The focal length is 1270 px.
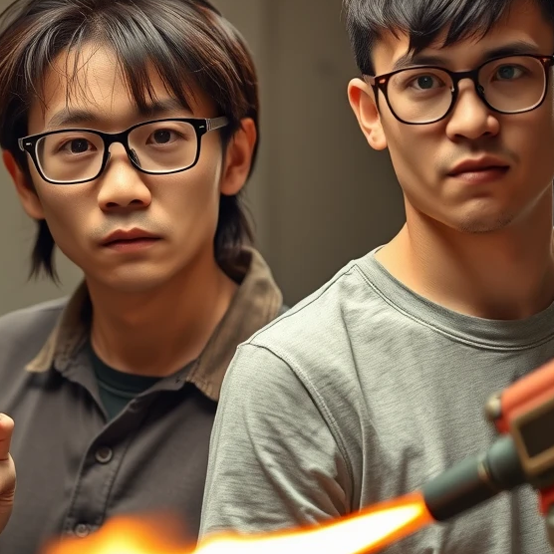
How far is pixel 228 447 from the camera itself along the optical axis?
121 centimetres

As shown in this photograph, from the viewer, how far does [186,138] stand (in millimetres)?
1560

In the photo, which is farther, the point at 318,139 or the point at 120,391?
the point at 318,139

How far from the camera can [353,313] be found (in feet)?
4.21

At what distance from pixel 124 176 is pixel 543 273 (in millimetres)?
510

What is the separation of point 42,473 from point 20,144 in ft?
1.36

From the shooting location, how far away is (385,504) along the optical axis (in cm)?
120

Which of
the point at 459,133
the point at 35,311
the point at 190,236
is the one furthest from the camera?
the point at 35,311

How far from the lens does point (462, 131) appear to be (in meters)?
1.17

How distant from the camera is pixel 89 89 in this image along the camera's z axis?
1.54 m

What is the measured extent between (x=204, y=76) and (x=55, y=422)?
1.59 feet

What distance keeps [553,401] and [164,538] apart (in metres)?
0.72

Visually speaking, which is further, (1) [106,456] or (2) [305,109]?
(2) [305,109]

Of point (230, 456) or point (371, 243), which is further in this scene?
point (371, 243)

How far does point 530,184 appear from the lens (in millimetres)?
1206

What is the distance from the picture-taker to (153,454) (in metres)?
1.56

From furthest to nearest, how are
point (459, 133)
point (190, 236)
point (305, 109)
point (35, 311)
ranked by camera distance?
point (305, 109) → point (35, 311) → point (190, 236) → point (459, 133)

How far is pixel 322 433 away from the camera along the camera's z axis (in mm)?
1202

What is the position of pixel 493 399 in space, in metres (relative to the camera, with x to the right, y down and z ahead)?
(0.16, 0.09, 0.95)

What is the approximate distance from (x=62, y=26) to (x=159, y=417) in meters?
0.51

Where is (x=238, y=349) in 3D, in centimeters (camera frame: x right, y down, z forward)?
(-4, 7, 127)

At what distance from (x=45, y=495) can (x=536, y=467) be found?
0.84 meters

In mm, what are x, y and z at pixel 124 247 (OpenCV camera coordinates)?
(-180, -35, 1508)
